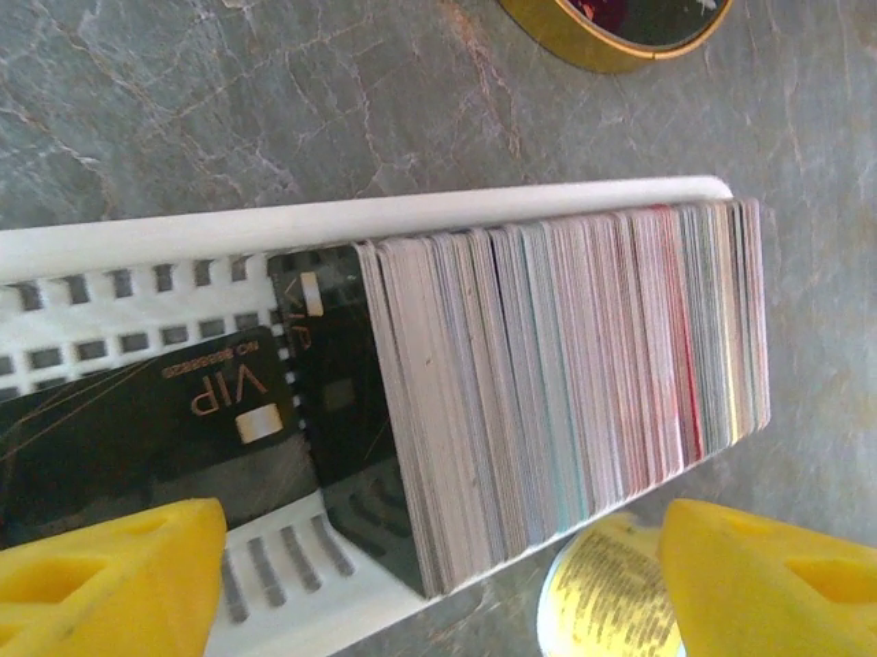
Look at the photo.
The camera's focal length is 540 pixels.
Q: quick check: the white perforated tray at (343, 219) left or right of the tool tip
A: left
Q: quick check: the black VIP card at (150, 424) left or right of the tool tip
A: left
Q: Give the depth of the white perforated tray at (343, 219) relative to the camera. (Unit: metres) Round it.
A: 0.12 meters
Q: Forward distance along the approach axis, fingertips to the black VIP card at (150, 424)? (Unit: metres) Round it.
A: 0.04 meters
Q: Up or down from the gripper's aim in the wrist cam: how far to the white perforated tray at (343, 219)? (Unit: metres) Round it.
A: up: 0.04 meters
